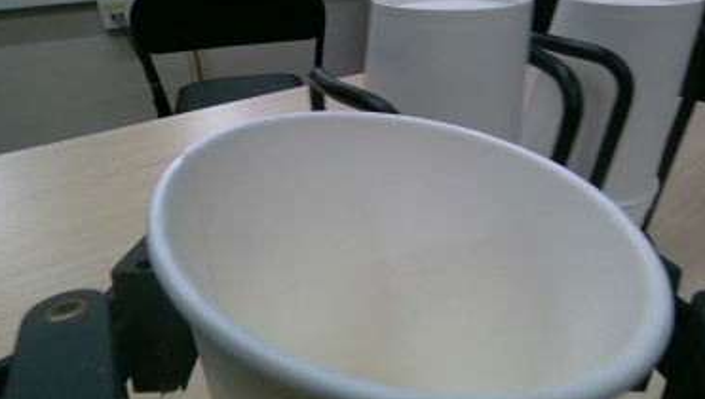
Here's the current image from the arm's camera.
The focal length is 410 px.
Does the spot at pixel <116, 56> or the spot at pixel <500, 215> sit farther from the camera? The spot at pixel <116, 56> is further.
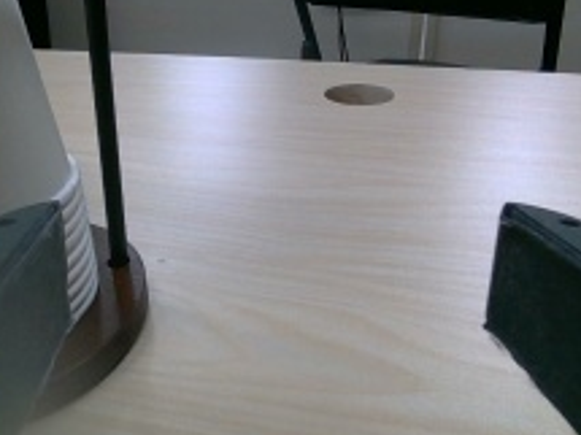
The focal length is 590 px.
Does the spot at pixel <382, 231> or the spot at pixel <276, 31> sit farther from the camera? The spot at pixel <276, 31> is further.
